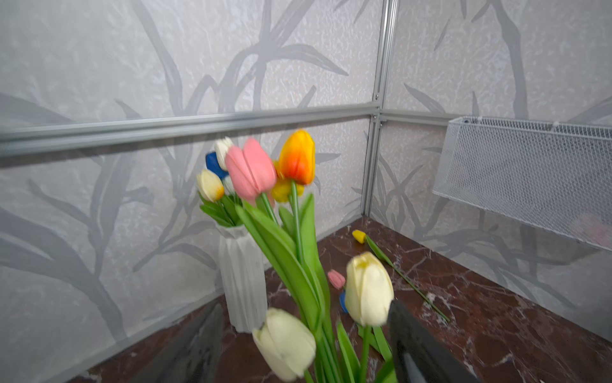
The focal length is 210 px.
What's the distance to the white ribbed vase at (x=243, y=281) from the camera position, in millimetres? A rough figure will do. 397
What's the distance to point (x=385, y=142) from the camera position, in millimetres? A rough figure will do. 777
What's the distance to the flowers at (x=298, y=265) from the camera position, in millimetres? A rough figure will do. 164
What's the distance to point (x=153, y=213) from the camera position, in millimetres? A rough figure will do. 430
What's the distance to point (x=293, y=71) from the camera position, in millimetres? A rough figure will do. 534
